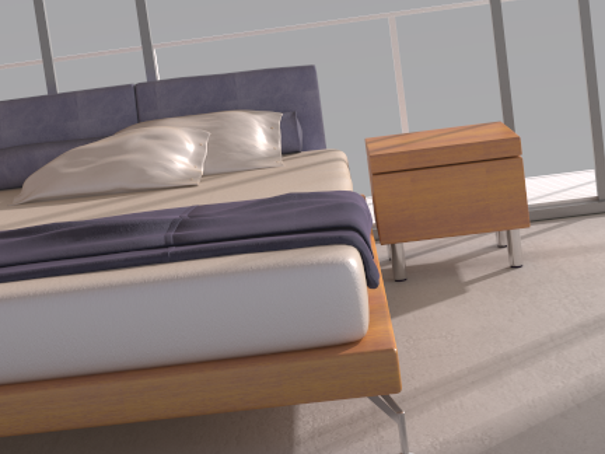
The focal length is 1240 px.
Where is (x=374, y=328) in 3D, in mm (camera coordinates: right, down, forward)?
(206, 291, 3626)

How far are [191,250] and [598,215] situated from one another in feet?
10.1

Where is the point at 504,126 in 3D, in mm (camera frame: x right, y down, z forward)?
(893, -445, 5524)

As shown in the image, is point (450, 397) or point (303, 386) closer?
point (303, 386)

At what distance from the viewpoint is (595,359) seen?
408 centimetres

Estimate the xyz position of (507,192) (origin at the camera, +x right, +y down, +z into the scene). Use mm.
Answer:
(852, -146, 5226)

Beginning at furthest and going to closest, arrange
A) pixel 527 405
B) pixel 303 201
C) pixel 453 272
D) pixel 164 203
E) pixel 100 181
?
pixel 453 272 > pixel 100 181 > pixel 164 203 > pixel 303 201 > pixel 527 405

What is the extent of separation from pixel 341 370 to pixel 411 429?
1.24 ft

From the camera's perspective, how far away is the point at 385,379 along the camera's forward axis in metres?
3.43

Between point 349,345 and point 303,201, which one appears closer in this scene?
point 349,345

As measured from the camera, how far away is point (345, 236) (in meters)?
3.61

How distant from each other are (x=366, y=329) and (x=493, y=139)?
192 centimetres

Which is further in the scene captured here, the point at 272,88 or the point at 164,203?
the point at 272,88

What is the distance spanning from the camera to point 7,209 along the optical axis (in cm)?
500

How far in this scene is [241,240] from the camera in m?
3.73

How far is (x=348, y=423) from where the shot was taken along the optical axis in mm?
3777

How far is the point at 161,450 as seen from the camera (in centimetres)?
375

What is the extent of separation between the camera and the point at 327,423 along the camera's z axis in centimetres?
380

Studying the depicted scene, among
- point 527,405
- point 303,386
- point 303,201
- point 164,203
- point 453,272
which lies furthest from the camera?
point 453,272

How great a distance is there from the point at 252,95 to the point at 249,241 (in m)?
2.10

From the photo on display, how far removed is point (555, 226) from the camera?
19.8ft

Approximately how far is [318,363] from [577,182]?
140 inches

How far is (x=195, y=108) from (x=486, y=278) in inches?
59.8
